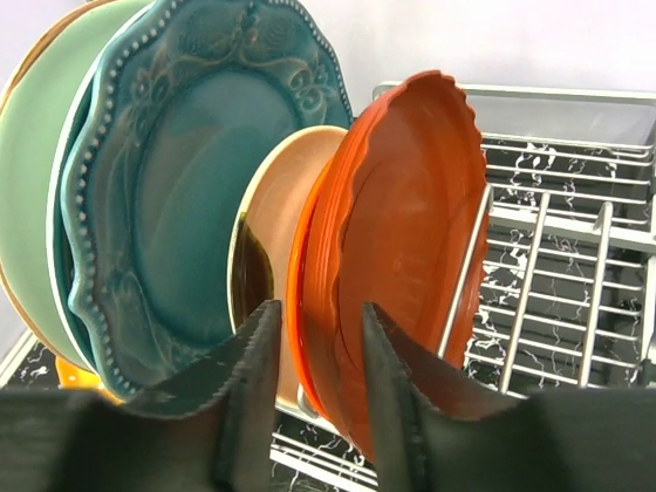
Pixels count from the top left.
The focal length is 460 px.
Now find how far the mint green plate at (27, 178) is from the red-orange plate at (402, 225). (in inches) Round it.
6 inches
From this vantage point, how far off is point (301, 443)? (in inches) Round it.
17 inches
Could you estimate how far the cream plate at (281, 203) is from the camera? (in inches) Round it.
8 inches
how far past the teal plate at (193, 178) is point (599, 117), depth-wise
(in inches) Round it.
12 inches
